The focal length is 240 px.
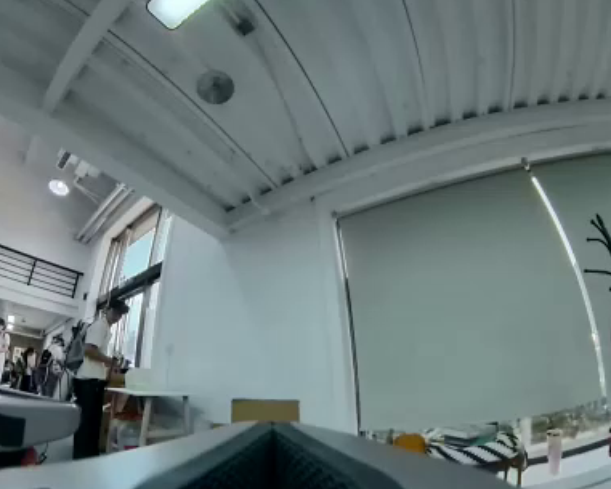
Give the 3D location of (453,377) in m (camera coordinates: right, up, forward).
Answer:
(0.995, -0.805, 1.318)

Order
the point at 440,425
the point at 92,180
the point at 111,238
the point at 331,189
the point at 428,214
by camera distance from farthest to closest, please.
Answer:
1. the point at 111,238
2. the point at 92,180
3. the point at 331,189
4. the point at 428,214
5. the point at 440,425

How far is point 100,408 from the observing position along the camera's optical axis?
1285 mm

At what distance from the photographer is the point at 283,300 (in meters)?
1.937

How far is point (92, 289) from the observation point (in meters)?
4.579

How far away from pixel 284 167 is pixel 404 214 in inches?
44.13

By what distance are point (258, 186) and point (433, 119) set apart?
1665 millimetres

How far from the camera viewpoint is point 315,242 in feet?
6.789

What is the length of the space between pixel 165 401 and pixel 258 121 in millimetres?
2863

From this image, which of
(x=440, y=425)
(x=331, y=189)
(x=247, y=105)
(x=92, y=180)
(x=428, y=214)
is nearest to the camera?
(x=440, y=425)

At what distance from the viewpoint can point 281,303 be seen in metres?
1.932

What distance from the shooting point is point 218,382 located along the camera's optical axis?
5.977ft

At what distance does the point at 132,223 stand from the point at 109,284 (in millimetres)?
1647

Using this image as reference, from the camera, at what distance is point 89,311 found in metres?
4.304

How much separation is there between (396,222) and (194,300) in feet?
7.107

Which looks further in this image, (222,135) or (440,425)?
(222,135)

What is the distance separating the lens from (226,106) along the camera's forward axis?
5.419 feet

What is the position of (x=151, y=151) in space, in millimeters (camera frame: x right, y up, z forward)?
(-1262, 853, 1827)

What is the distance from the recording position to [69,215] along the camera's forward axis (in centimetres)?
509.2

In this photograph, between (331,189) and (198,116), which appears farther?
(331,189)

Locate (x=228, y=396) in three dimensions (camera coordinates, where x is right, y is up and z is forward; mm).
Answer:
(-642, -1283, 1710)

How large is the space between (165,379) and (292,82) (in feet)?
9.889

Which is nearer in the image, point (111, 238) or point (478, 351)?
point (478, 351)
